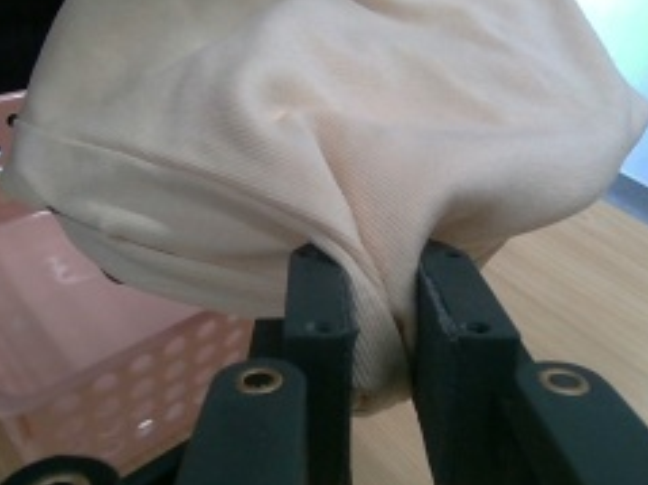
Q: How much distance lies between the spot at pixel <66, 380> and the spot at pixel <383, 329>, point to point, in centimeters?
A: Somewhere around 14.5 cm.
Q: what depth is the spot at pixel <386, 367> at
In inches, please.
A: The camera is 3.7 in from the spot at pixel <386, 367>.
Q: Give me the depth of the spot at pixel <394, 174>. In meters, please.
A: About 0.100 m.
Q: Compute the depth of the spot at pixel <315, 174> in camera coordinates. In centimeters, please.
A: That's 9.6 cm.
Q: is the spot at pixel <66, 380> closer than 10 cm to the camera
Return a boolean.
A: false
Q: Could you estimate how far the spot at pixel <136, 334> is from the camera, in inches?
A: Its depth is about 12.5 in.
